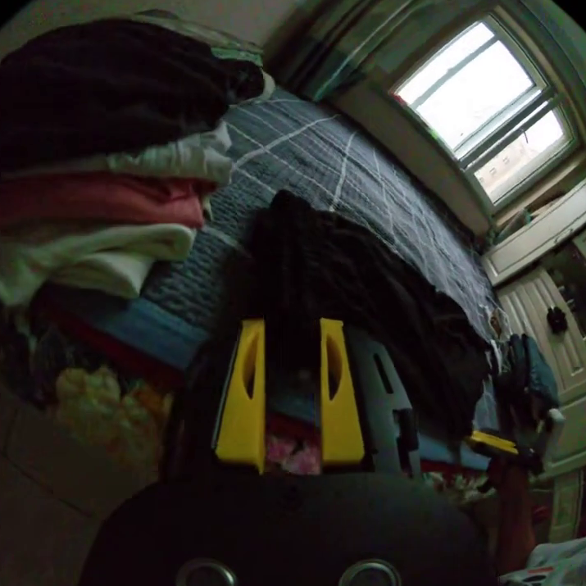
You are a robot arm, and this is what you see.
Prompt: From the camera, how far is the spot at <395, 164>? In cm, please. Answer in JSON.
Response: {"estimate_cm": 194.8}

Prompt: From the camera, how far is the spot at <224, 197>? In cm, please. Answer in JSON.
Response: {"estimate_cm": 33.5}

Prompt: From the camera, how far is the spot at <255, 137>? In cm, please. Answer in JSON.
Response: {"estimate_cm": 54.3}

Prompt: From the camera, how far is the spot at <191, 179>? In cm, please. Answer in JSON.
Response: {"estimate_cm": 21.5}

